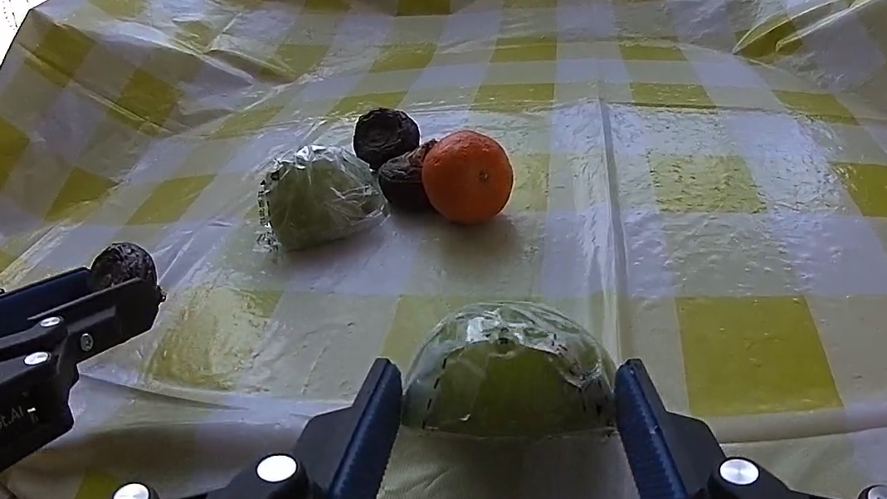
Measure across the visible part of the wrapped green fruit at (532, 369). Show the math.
Physical span ≈ 4.9 cm
Edges: (409, 368), (615, 371)
Apparent span = sqrt((615 - 409)^2 + (371 - 368)^2) = 206 px
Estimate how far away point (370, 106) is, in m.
0.372
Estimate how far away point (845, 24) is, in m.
0.328
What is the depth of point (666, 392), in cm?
16.1
